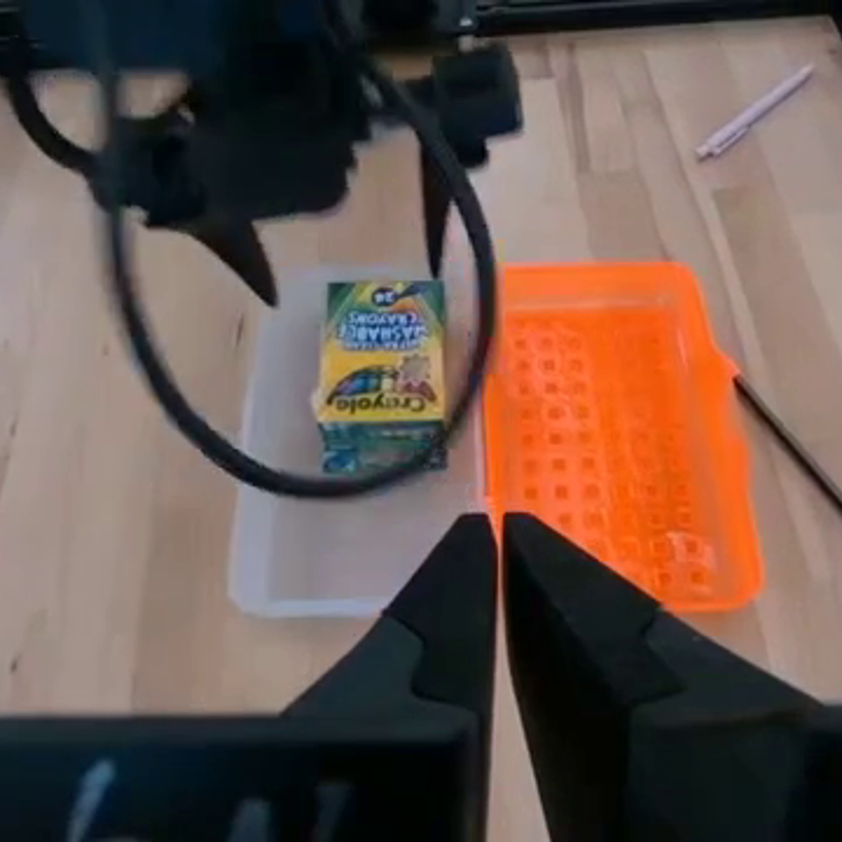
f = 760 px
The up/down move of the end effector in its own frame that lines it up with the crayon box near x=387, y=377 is 7.2 centimeters down.
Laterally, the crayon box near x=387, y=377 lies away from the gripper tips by 3.3 centimeters left.
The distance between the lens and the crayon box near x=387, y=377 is 43.2 centimeters.
